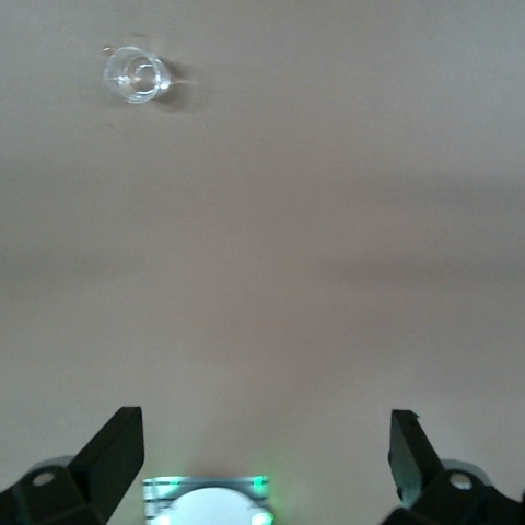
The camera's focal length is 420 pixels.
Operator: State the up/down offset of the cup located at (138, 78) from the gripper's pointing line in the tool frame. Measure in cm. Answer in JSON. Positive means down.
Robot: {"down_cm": -22.4}
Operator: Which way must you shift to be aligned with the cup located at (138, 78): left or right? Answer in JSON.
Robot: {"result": "left"}
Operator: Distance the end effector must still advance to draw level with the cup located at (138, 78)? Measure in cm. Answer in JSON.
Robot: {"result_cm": 31.3}
